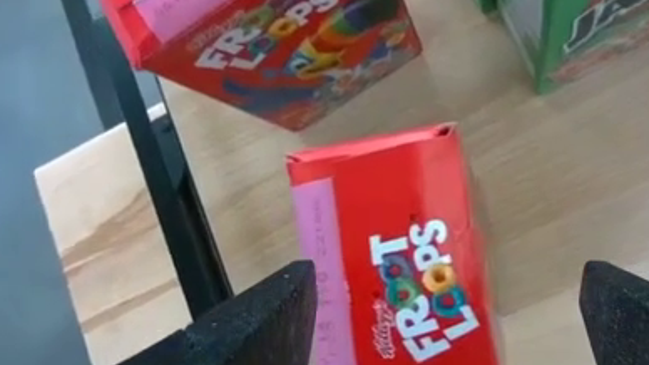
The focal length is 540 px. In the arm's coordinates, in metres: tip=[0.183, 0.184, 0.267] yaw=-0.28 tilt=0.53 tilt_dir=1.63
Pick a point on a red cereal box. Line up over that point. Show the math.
Red cereal box: at (390, 236)
Spot straight below the gripper: (456, 282)
Error right in the image ≈ -0.015 m
Error up in the image ≈ 0.010 m
Image right, in the arm's axes = (cos(yaw), sin(yaw)) = (cos(-0.28), sin(-0.28)) = (0.961, -0.276)
Image up, in the arm's axes = (-sin(yaw), cos(yaw)) = (0.276, 0.961)
Move = error right × image right + error up × image up = -0.015 × (0.961, -0.276) + 0.010 × (0.276, 0.961) = (-0.012, 0.014) m
Target = tip + move = (0.183, 0.184) + (-0.012, 0.014) = (0.171, 0.198) m
Distance to move = √((-0.012)² + 0.014²) = 0.018 m
Lined up before moving (within 0.02 m)? 0.018 < 0.02, so yes
